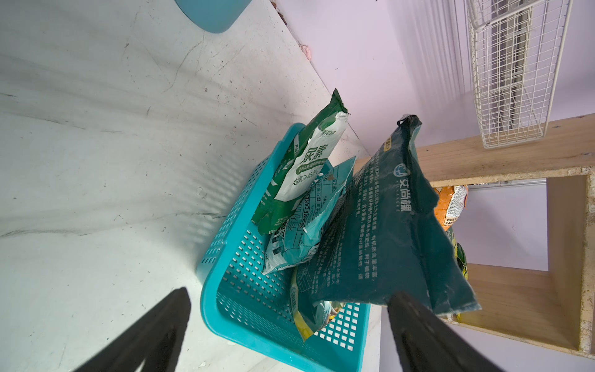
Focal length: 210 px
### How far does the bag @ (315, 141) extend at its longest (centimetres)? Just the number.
21.5

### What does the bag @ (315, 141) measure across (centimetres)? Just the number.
5.1

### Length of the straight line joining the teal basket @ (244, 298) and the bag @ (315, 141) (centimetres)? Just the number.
24.6

